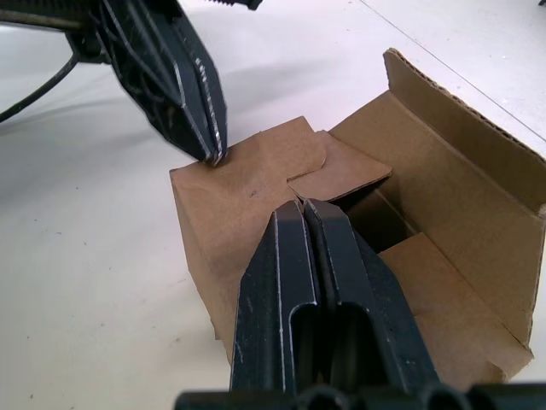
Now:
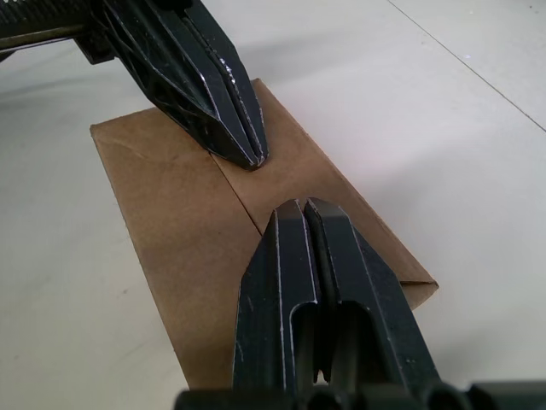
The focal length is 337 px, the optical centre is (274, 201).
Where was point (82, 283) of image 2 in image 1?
[135, 325]
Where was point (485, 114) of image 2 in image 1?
hidden
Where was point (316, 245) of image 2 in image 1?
on the gripper
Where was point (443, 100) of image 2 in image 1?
hidden
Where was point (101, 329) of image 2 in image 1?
[153, 373]
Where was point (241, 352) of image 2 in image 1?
on the gripper
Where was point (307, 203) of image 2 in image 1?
on the gripper
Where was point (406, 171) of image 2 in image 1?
hidden
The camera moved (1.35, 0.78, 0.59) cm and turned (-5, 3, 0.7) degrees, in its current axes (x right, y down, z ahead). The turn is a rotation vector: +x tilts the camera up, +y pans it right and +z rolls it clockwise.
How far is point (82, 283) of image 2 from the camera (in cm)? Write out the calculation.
Match in image 1: (135, 325)
Lens distortion: small
Corrected for the turn = (135, 325) rotated by (5, -3, -0.7) degrees = (120, 297)
Parallax in x = 120 - 82 = 38 px
Pixels from centre = 120 - 274 = -154 px
Depth = (focal length × move right - pixels from centre × move ahead) / parallax = (337 × 1.35 - (-154) × 0.59) / 38 = (454.95 - (-90.86)) / 38 = 545.81 / 38 = 14.4 cm
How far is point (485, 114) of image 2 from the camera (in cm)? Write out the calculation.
Match in image 1: hidden, so can't triangulate
Depth by eye ≈ 22.8 cm
